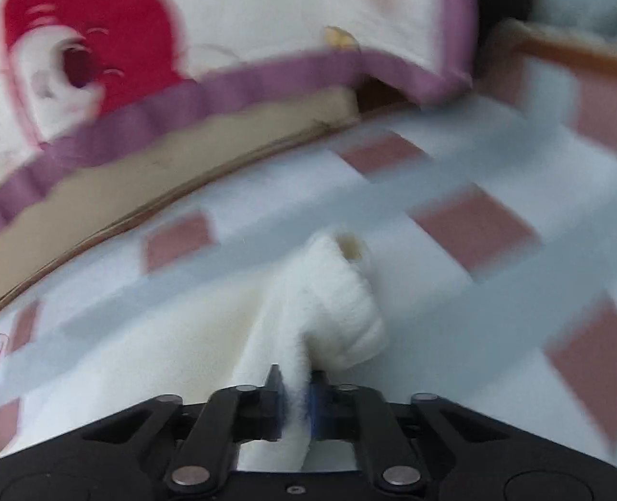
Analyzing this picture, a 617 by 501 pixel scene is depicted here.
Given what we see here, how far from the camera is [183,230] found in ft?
0.93

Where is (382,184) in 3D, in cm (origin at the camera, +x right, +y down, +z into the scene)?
(5.7, -5.2, 27.2)

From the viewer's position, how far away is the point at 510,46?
0.904 ft

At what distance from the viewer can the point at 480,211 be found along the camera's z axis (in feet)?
0.75

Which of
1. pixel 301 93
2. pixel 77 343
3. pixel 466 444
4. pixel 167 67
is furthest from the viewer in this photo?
pixel 301 93

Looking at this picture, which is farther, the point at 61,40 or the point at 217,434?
the point at 61,40

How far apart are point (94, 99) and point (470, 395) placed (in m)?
0.35

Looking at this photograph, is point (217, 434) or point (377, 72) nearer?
point (217, 434)

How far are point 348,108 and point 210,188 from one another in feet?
0.60

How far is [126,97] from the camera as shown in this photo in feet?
0.92

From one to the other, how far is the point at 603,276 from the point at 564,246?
0.03 meters

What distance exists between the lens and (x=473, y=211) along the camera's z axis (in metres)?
0.23

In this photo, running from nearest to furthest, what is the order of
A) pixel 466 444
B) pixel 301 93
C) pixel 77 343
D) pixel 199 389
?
pixel 466 444
pixel 199 389
pixel 77 343
pixel 301 93

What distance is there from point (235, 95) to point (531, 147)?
0.28m

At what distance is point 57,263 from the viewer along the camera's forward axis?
0.31 metres

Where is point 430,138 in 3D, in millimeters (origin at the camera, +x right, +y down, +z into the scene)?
(112, -106, 310)

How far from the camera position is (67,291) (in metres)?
0.27

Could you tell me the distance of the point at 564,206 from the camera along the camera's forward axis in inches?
8.31

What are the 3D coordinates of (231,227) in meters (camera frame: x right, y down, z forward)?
(-0.058, -0.018, 0.269)

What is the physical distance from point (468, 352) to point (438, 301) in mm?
35

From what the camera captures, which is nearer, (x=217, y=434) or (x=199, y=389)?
(x=217, y=434)

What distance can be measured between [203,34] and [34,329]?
0.31 meters

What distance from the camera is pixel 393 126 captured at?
1.126 ft
